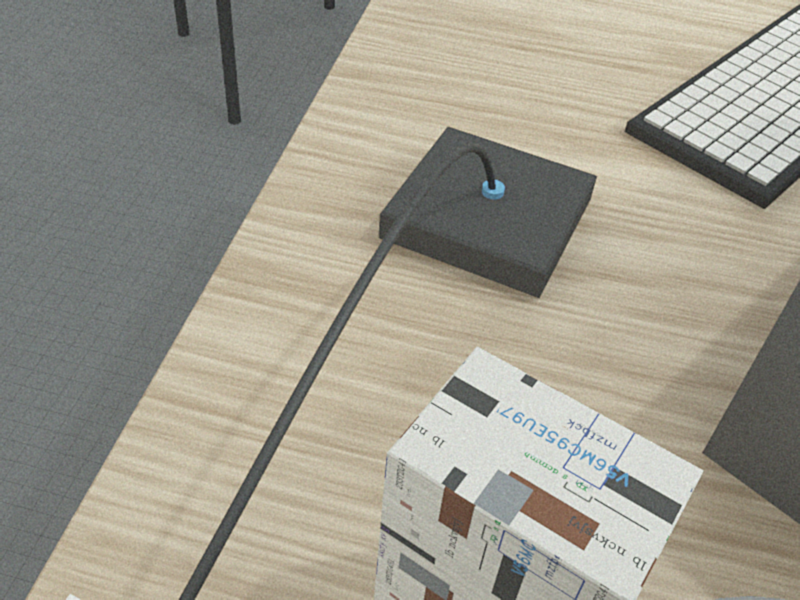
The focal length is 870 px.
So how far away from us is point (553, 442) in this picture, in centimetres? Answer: 32.1 cm
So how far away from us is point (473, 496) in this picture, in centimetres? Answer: 30.4 cm
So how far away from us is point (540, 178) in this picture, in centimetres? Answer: 63.4 cm
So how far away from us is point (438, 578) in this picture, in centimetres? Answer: 35.1 cm
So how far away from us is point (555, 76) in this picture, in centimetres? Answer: 77.7 cm
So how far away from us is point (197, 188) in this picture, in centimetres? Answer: 172.5 cm
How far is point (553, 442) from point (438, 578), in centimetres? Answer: 7.8 cm
